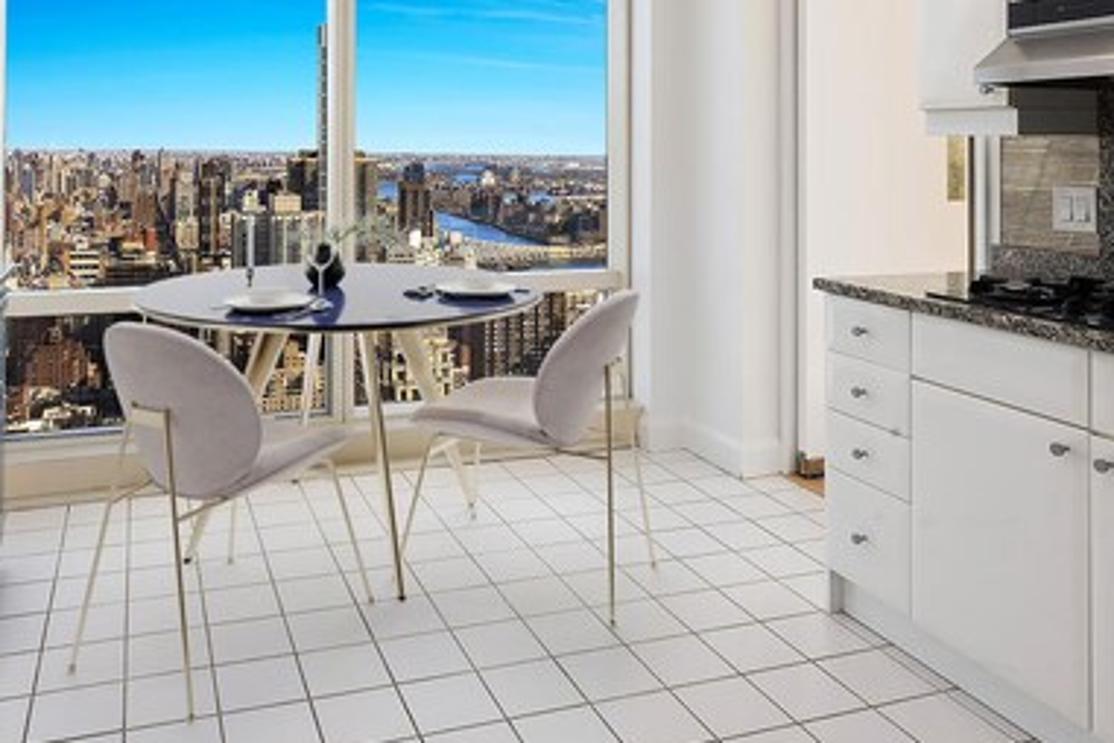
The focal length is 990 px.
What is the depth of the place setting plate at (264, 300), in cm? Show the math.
Opposite edges: (223, 302), (315, 302)
Actual span ≈ 24.2 cm
Span in pixels = 315 - 223 = 92 px
Depth = focal length · actual span / span in pixels = 990 · 24.2 / 92 = 260.4 cm
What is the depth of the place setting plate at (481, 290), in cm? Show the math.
Opposite edges: (436, 291), (516, 289)
Actual span ≈ 22.7 cm
Span in pixels = √((516 - 436)² + (291 - 289)²) = 80 px
Depth = focal length · actual span / span in pixels = 990 · 22.7 / 80 = 280.9 cm
